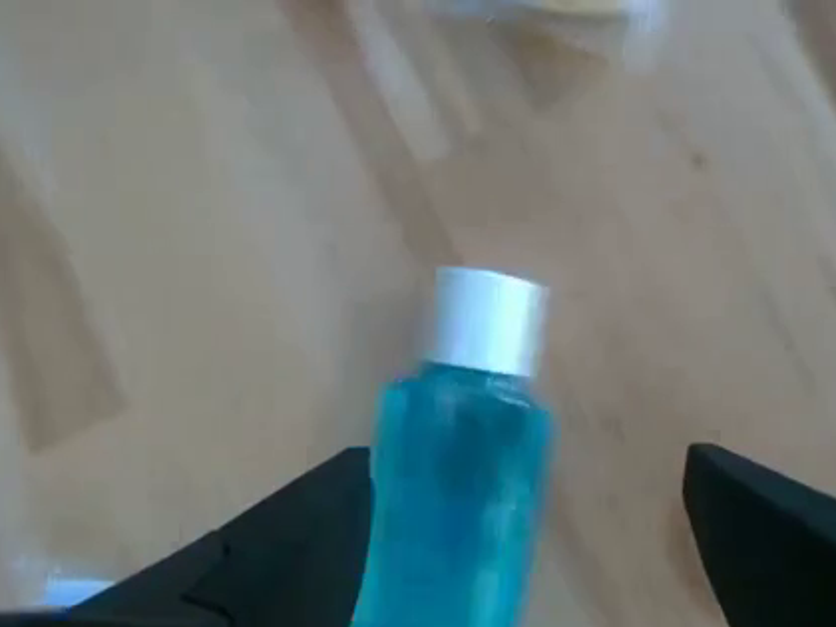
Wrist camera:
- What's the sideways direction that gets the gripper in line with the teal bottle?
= left
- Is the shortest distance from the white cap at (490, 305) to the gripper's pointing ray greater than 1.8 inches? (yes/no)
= No.
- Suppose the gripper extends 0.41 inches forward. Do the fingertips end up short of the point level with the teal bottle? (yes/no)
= Yes.
